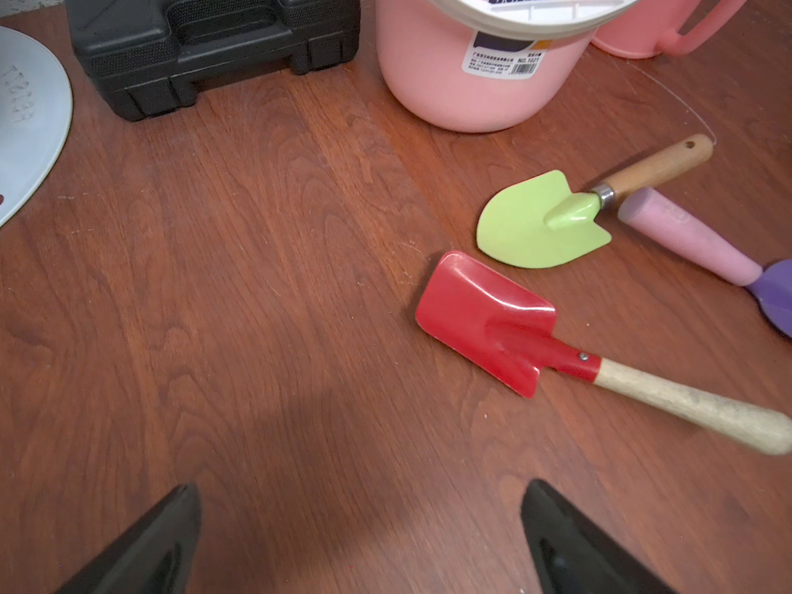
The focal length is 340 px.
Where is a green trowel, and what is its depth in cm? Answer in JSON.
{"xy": [539, 228], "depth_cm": 26.3}
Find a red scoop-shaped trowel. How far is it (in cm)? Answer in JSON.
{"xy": [479, 312], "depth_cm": 23.1}
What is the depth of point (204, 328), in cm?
23.0
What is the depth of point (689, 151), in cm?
25.1
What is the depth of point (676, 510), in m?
0.197
